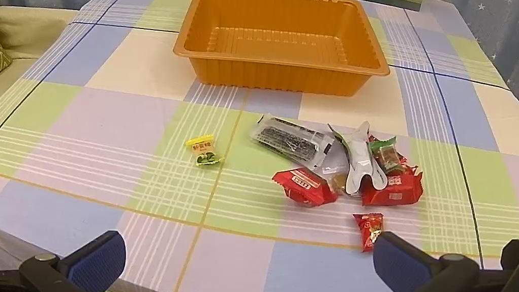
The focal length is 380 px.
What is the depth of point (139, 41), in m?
0.573
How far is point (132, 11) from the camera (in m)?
0.644
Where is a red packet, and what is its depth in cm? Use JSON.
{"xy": [300, 184], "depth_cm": 33.9}
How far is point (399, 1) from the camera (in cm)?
75.2
